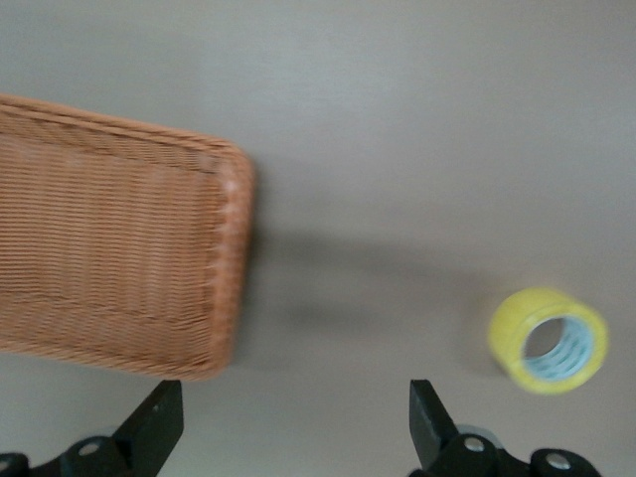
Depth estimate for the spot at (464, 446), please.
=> 10.3 centimetres
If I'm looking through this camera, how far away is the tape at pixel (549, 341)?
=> 45.7 centimetres
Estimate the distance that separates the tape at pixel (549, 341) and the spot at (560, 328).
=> 2.1 centimetres
